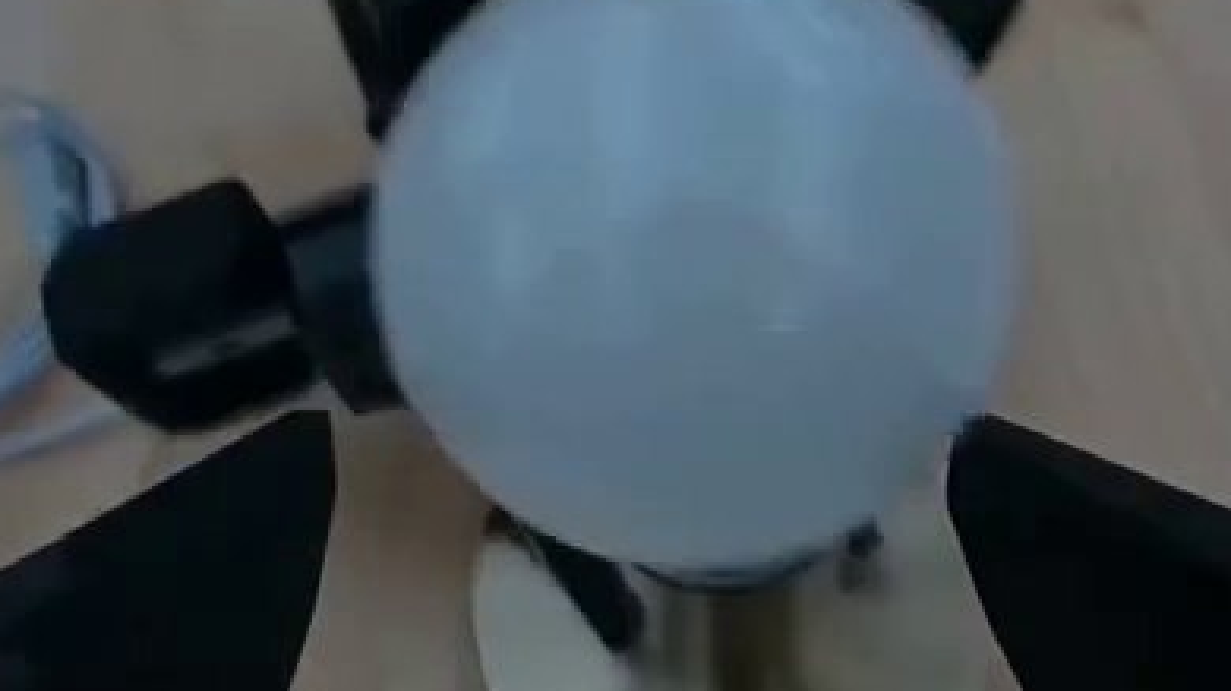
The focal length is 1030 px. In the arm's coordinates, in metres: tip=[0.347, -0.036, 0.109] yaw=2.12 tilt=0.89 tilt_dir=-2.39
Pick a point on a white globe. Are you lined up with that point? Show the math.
White globe: pixel (689, 288)
Where the gripper would land if lowered straight down: (636, 450)
Gap right in the image ~ 0.009 m
Gap up in the image ~ 0.007 m
Image right, in the arm's axes = (cos(yaw), sin(yaw)) = (cos(2.12), sin(2.12)) = (-0.522, 0.853)
Image up, in the arm's axes = (-sin(yaw), cos(yaw)) = (-0.853, -0.522)
Move = gap right * image right + gap up * image up = 0.009 * (-0.522, 0.853) + 0.007 * (-0.853, -0.522) = (-0.011, 0.004) m
New position = tip + move = (0.347, -0.036) + (-0.011, 0.004) = (0.336, -0.032) m
Length of the move = sqrt((-0.011)**2 + 0.004**2) = 0.012 m
Lined up (within 0.02 m)? 0.012 < 0.02, so yes
